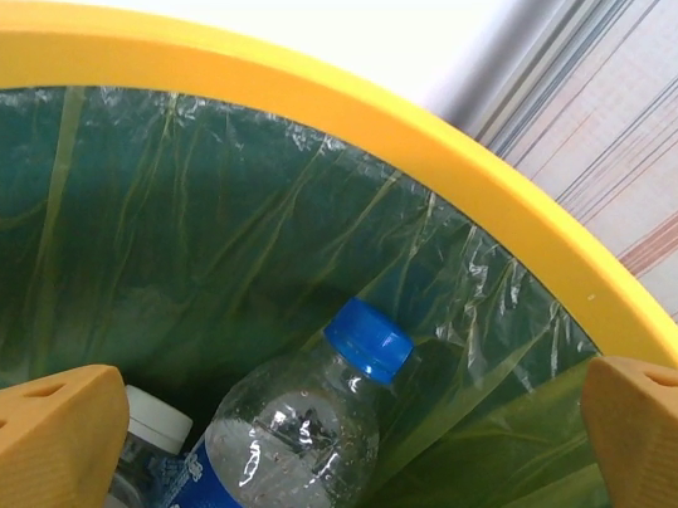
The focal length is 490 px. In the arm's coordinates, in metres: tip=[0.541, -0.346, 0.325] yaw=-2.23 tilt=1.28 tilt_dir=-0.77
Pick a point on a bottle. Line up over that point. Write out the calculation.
Bottle: at (291, 439)
Spot straight below the gripper: (245, 503)
Offset right in the picture ≈ 0.010 m
Offset up in the picture ≈ 0.018 m
Picture right, in the arm's axes = (cos(yaw), sin(yaw)) = (cos(-2.23), sin(-2.23)) = (-0.612, -0.790)
Picture up, in the arm's axes = (-sin(yaw), cos(yaw)) = (0.790, -0.612)
Move = offset right * picture right + offset up * picture up = 0.010 * (-0.612, -0.790) + 0.018 * (0.790, -0.612) = (0.008, -0.019) m
Goal = tip + move = (0.541, -0.346) + (0.008, -0.019) = (0.549, -0.365) m
Distance to move = sqrt(0.008^2 + (-0.019)^2) = 0.021 m
Lined up already (within 0.02 m)? 0.021 >= 0.02, so no
